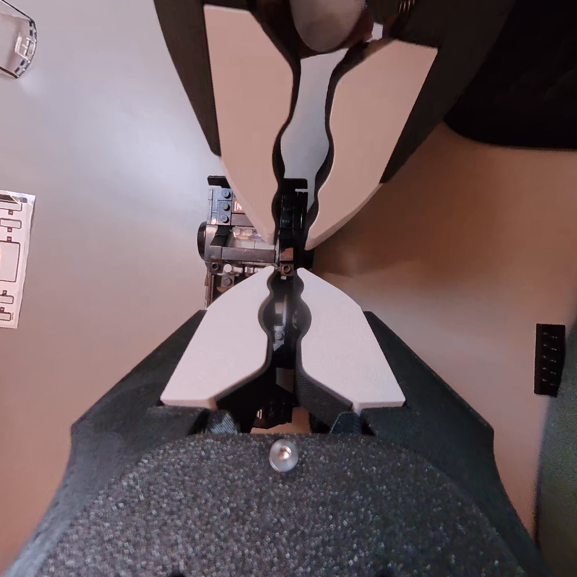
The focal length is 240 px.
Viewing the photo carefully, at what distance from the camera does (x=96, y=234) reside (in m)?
0.192

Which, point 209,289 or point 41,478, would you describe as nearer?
point 209,289

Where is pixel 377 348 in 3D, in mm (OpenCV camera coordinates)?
(29, 20, 79)

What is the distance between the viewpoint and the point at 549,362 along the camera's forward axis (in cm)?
16.6

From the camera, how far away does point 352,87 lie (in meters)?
0.078

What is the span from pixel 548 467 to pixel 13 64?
489mm

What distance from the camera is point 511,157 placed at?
0.171 meters

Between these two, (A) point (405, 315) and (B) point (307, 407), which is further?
(A) point (405, 315)

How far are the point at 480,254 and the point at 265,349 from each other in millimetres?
177

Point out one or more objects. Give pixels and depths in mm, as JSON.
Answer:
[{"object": "black lego car", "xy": [243, 249], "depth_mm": 148}, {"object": "white sticker sheet", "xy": [12, 259], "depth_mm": 195}, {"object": "dark cushion", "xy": [515, 93], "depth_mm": 153}, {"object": "black studded plate", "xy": [549, 359], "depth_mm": 166}]

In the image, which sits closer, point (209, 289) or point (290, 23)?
point (290, 23)

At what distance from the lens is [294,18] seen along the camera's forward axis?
8.2 centimetres

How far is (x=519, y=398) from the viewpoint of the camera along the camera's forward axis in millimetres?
169

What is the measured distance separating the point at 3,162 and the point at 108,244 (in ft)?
0.367

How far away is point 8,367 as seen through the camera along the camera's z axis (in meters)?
0.196

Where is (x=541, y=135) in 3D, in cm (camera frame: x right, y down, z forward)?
(16.7, -10.1, 16.0)

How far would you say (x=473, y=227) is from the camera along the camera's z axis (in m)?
0.173

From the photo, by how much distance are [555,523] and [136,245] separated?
1.108 ft
